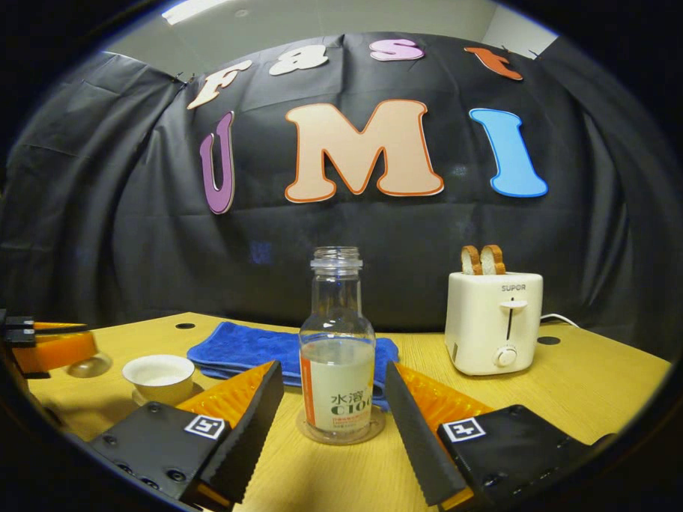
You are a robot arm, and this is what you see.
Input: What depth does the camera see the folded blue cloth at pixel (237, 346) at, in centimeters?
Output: 36.6cm.
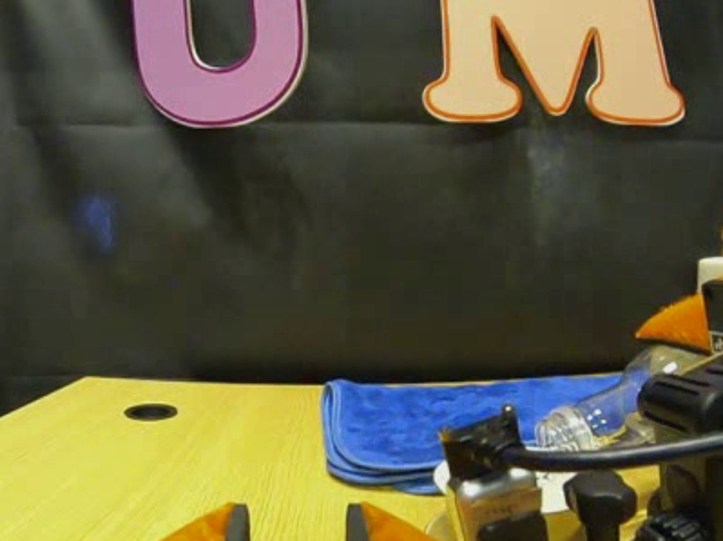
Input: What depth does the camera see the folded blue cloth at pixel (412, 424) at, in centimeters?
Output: 44.8cm.
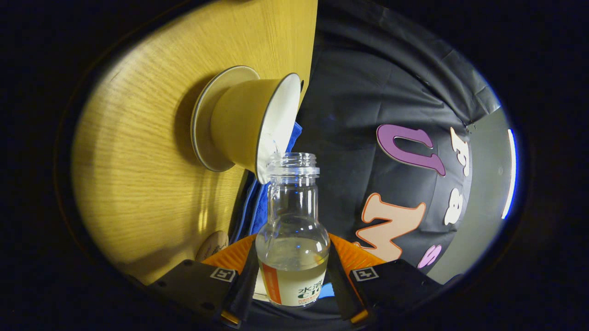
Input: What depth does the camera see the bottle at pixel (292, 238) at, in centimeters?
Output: 8.4cm.
